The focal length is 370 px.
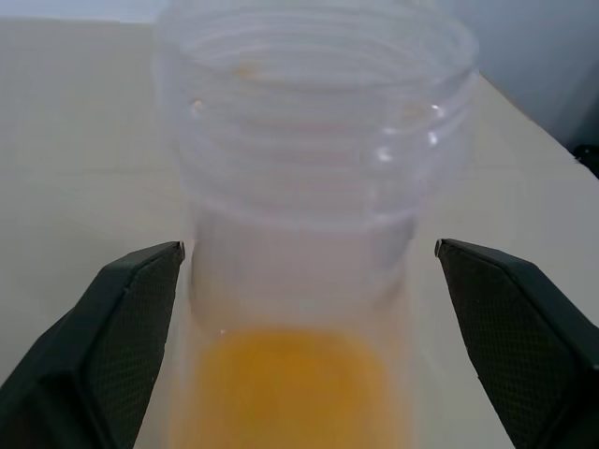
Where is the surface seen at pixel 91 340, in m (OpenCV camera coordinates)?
(-0.032, 0.018, 0.058)

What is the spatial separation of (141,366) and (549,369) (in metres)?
0.07

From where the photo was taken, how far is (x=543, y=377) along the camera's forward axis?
62 mm

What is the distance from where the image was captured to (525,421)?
0.219 feet

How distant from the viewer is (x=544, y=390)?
0.06m

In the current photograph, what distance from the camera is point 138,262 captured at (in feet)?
0.25

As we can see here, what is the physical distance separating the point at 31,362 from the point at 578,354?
3.32 inches

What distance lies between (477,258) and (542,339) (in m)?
0.02

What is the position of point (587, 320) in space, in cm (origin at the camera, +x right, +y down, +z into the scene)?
(5.0, 1.6, 6.2)

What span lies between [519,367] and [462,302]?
2.2 centimetres

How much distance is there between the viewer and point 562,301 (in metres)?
0.07

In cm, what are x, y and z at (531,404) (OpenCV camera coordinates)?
(4.2, 3.2, 6.5)

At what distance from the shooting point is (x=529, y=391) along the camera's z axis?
6.6 centimetres

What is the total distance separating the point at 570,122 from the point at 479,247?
3.326 ft

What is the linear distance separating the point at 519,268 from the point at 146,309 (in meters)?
0.07

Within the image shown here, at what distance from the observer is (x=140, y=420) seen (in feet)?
0.24

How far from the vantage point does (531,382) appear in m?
0.07

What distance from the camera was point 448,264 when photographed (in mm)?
96
